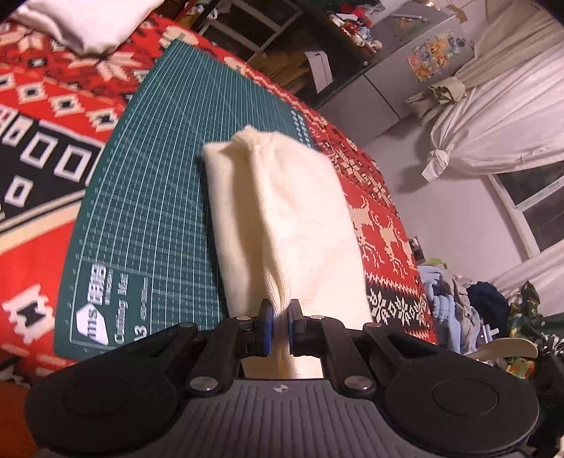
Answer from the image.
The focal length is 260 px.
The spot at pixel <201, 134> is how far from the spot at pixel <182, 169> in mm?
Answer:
Best guess: 64 millimetres.
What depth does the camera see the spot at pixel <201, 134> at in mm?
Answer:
It's roughly 256 millimetres from the lens.
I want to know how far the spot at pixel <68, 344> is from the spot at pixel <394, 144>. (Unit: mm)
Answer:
They're about 2049 millimetres apart.
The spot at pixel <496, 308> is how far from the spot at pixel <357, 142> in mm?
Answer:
My estimate is 1539 millimetres.
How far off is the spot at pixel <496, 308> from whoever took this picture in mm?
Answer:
790 millimetres or so.
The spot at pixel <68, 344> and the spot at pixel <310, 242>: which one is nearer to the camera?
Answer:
The spot at pixel <68, 344> is in front.
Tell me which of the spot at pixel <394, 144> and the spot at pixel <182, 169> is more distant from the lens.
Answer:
The spot at pixel <394, 144>.
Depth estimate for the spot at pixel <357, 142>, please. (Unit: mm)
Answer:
1866 millimetres from the camera.
